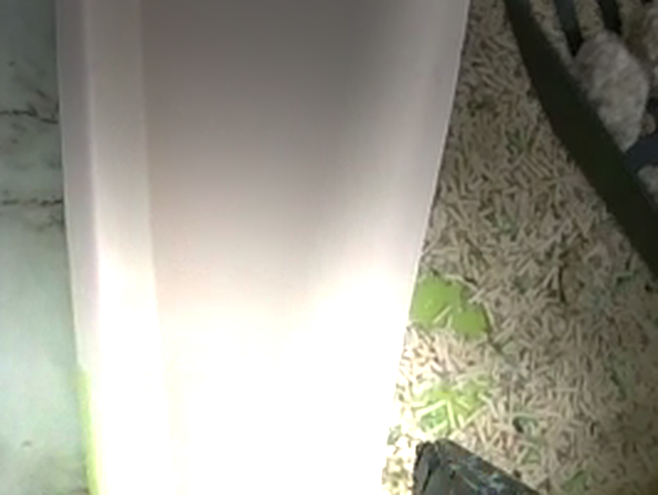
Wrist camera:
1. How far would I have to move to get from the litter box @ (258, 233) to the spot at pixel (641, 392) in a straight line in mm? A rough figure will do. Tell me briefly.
Around 263 millimetres.
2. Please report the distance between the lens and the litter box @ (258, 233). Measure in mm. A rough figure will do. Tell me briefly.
Estimated at 153 millimetres.
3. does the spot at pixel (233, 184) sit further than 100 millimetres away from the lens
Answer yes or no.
yes
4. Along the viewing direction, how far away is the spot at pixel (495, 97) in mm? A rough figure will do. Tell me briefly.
336 millimetres, roughly.
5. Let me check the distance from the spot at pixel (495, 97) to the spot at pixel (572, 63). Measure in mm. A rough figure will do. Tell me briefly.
approx 96 millimetres
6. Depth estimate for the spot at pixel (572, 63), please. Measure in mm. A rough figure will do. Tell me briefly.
241 millimetres from the camera.
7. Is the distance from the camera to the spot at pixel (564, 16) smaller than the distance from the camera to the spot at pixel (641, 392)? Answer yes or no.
yes
